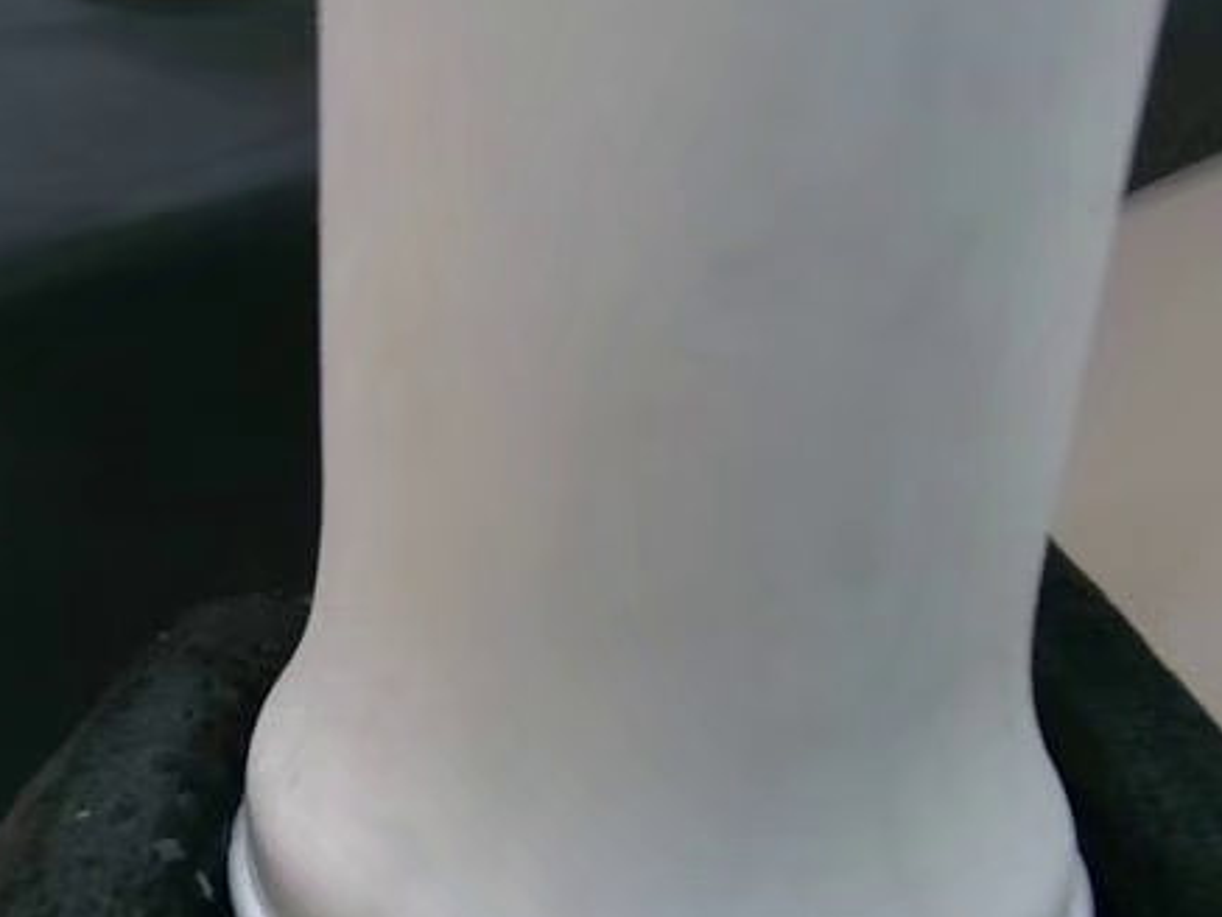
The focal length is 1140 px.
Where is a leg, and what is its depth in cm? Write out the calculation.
Pixel: (689, 415)
Endpoints: (325, 489), (1041, 555)
Size in the image = √((1041 - 325)² + (555 - 489)²) = 719 px
Actual size ≈ 3.7 cm
Distance = focal length · actual size / size in the image = 1140 · 3.7 / 719 = 5.9 cm
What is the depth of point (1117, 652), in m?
0.068
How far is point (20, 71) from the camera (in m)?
0.226
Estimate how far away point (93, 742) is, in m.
0.066
